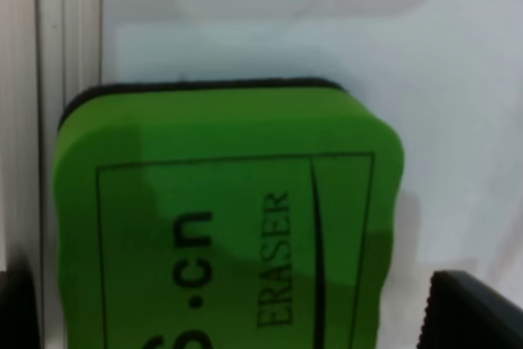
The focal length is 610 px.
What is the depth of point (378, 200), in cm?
9.7
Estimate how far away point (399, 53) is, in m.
0.113
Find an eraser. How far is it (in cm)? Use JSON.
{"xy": [229, 232], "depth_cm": 9.5}
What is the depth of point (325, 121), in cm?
9.1
